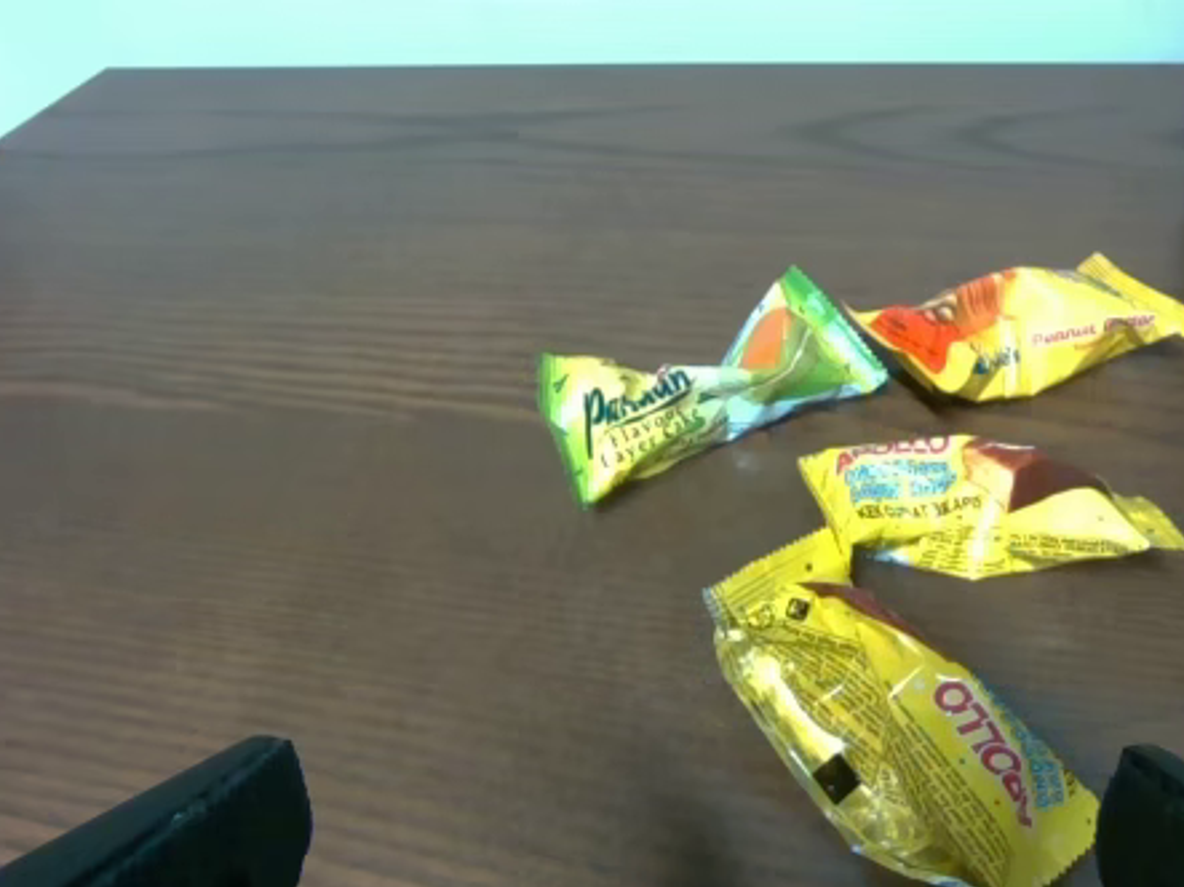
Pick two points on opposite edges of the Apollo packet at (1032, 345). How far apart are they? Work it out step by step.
Physical span: about 4.4 cm
Edges: (1013, 271), (1044, 387)
Span in the image = sqrt((1044 - 1013)^2 + (387 - 271)^2) = 120 px
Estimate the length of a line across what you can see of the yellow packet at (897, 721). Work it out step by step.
Physical span: about 5.0 cm
Edges: (816, 803), (956, 663)
Span in the image = sqrt((956 - 816)^2 + (803 - 663)^2) = 198 px
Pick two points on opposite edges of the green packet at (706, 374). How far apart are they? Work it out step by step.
Physical span: about 11.2 cm
Edges: (554, 435), (842, 320)
Span in the image = sqrt((842 - 554)^2 + (435 - 320)^2) = 310 px
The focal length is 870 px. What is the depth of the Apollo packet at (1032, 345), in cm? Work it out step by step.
Distance = focal length * physical span / span in the image = 870 * 4.4 / 120 = 31.9 cm
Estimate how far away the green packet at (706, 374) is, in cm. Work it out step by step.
Distance = focal length * physical span / span in the image = 870 * 11.2 / 310 = 31.4 cm
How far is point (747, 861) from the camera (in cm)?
21.8
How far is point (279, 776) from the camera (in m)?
0.090
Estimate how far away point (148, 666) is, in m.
0.270
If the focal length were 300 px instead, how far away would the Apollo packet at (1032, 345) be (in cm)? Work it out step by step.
Distance = focal length * physical span / span in the image = 300 * 4.4 / 120 = 11.0 cm
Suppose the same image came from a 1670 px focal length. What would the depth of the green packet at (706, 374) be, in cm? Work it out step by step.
Distance = focal length * physical span / span in the image = 1670 * 11.2 / 310 = 60.3 cm
